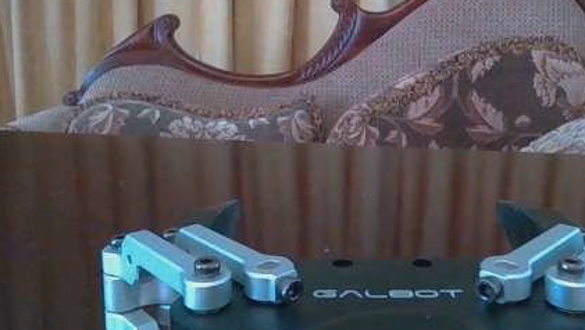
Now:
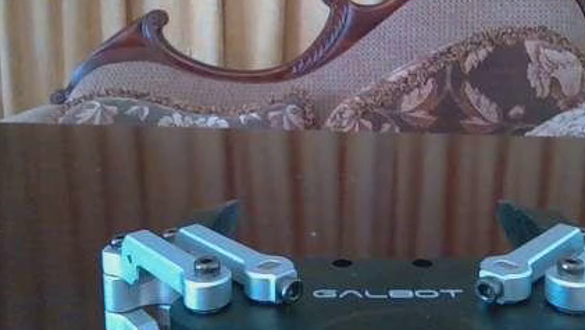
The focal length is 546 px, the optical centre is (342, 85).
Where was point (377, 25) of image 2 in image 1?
[385, 32]
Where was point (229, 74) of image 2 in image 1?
[239, 78]
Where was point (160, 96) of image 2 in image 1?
[171, 100]
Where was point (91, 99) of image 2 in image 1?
[103, 102]
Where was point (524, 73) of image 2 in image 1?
[530, 82]
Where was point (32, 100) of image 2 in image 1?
[45, 101]
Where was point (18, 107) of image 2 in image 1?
[31, 108]
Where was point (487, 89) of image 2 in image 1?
[493, 98]
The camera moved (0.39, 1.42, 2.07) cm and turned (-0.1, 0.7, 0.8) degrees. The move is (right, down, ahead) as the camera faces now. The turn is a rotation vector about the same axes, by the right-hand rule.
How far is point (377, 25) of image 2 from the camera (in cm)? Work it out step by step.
Same point in image 1: (385, 32)
Lens distortion: small
Corrected for the turn = (385, 32) rotated by (0.1, -0.7, -0.8) degrees = (378, 31)
Disparity in y = 31 - 25 = 6 px, too small to triangulate
Depth by eye ≈ 168.8 cm
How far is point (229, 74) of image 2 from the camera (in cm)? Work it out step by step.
Same point in image 1: (239, 78)
Lens distortion: small
Corrected for the turn = (239, 78) rotated by (0.1, -0.7, -0.8) degrees = (232, 79)
Disparity in y = 79 - 74 = 5 px, too small to triangulate
Depth by eye ≈ 171.7 cm
